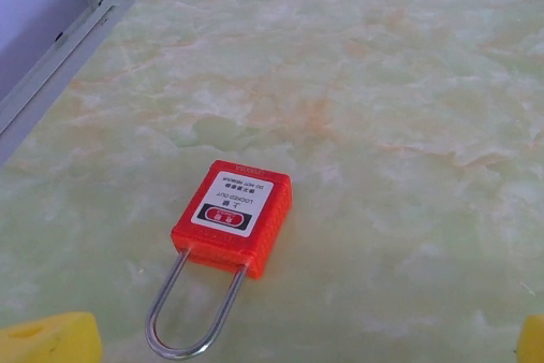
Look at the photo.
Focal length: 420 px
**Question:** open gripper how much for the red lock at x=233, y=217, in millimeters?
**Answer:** roughly 37 millimeters

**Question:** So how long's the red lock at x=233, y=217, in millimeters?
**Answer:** roughly 85 millimeters

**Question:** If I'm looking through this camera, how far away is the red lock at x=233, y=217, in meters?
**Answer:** roughly 0.178 meters

